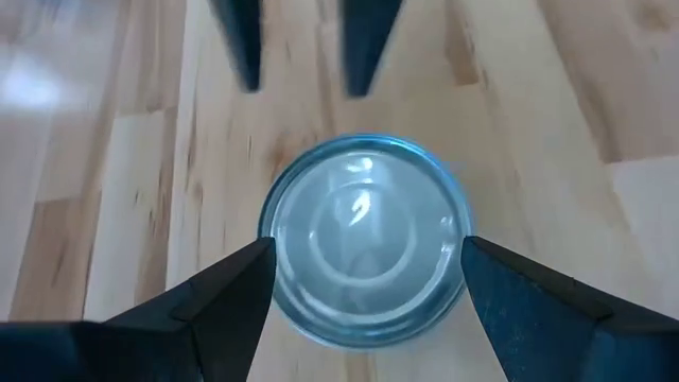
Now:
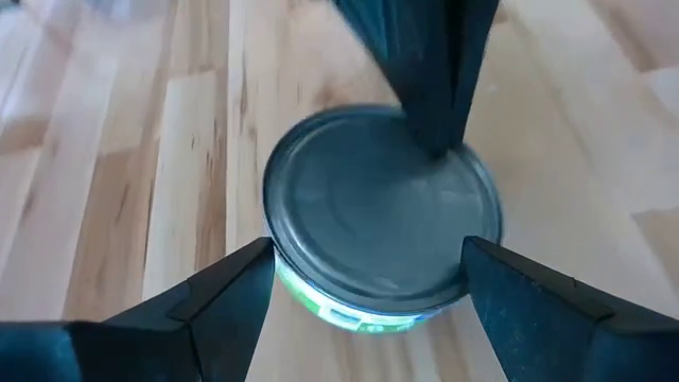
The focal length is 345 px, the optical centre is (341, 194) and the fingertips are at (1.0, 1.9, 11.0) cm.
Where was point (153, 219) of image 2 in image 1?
[91, 284]
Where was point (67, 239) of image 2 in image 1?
[1, 298]
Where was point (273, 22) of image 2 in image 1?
[229, 55]
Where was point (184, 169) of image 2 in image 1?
[125, 228]
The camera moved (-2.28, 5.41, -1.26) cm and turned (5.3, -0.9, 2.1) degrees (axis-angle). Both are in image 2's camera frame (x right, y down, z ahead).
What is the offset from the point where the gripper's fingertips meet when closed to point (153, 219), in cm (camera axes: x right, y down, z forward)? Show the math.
Same point in image 1: (91, 284)
Lens distortion: small
Corrected for the turn = (91, 284) rotated by (-5.3, 0.9, -2.1) degrees = (96, 327)
Parallax in y = 327 - 219 = 108 px
Pixels from centre = 327 - 194 = 133 px
Depth = (focal length * move down - pixels from centre * move ahead) / parallax = (345 * 5.41 - 133 * (-1.26)) / 108 = (1866.45 - (-167.58)) / 108 = 2034.03 / 108 = 18.8 cm
Right of the camera = (x - centre x) * depth / focal length = (153 - 341) * 18.8 / 345 = -10.2 cm
Down from the camera = (y - centre y) * depth / focal length = (219 - 194) * 18.8 / 345 = 1.4 cm
Offset = (right, down, depth) - fingertips = (-10.2, 1.4, 18.8) - (1.0, 1.9, 11.0) = (-11.2, -0.5, 7.8) cm
Between the fingers? no
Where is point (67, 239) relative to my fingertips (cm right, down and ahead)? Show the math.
Same point in image 1: (1, 298)
Lens distortion: small
Corrected for the turn = (1, 298) rotated by (-5.3, 0.9, -2.1) degrees = (5, 345)
Parallax in y = 345 - 239 = 106 px
Pixels from centre = 345 - 194 = 151 px
Depth = (focal length * move down - pixels from centre * move ahead) / parallax = (345 * 5.41 - 151 * (-1.26)) / 106 = (1866.45 - (-190.26)) / 106 = 2056.71 / 106 = 19.4 cm
Right of the camera ≈ -15.7 cm
Down from the camera ≈ 2.6 cm
Offset = (right, down, depth) - fingertips = (-15.7, 2.6, 19.4) - (1.0, 1.9, 11.0) = (-16.7, 0.7, 8.4) cm
Between the fingers? no
